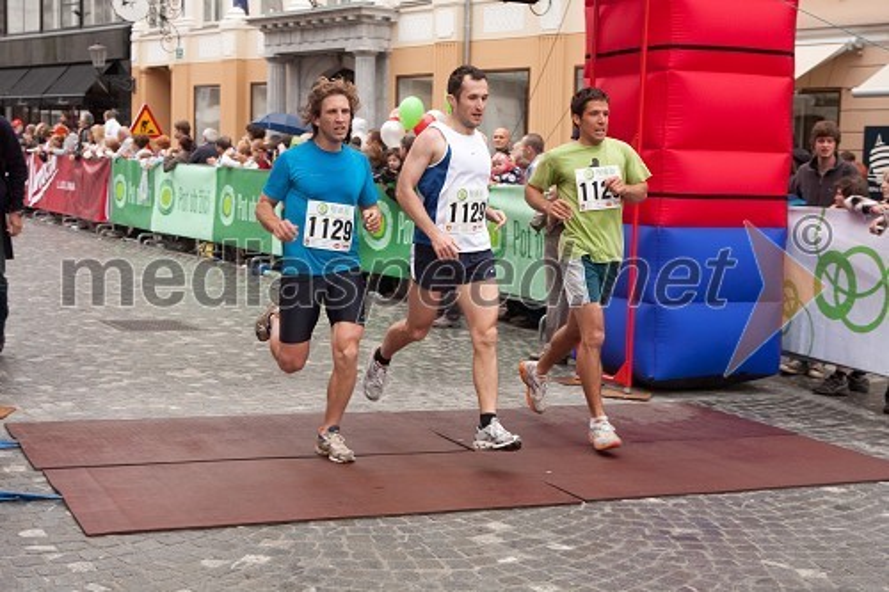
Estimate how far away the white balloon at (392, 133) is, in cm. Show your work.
Edge pixels: (391, 119), (391, 148)
True size ≈ 32.4 cm
Apparent size = 148 - 119 = 29 px
Focal length ≈ 1280 px
Depth = focal length · true size / apparent size = 1280 · 32.4 / 29 = 1430.1 cm
